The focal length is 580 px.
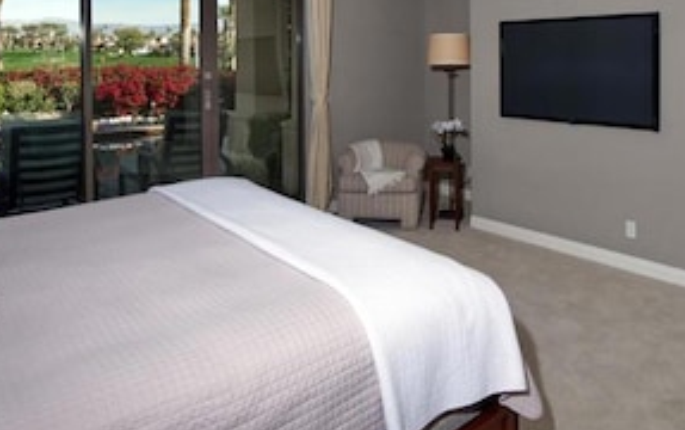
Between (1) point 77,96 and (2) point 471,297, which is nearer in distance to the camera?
(2) point 471,297

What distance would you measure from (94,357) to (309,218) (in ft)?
3.76

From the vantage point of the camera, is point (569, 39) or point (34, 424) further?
point (569, 39)

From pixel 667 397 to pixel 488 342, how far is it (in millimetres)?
1265

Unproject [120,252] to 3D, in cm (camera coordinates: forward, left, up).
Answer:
(213, 76, -10)

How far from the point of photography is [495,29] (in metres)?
4.46

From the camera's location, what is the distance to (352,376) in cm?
148

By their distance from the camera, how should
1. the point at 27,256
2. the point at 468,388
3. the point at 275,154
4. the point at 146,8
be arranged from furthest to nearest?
the point at 275,154
the point at 146,8
the point at 27,256
the point at 468,388

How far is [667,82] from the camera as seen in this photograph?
348cm

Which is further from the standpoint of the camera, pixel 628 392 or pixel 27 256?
pixel 628 392

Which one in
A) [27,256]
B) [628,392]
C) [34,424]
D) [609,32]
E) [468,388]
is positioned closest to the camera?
[34,424]

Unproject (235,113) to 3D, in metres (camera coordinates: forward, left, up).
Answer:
(5.08, 0.93, 0.93)

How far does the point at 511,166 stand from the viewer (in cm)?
458

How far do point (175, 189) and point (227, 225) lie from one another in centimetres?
78

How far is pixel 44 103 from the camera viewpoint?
13.8 feet

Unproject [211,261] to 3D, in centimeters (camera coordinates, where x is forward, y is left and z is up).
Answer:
(199, 42, -13)

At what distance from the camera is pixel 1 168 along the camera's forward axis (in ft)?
13.7

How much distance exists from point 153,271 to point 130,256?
7.9 inches

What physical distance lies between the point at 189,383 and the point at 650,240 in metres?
3.41

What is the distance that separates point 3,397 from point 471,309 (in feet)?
3.70

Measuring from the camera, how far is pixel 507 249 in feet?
14.5

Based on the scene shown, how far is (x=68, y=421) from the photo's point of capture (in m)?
1.19

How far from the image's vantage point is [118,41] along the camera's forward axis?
4315 mm
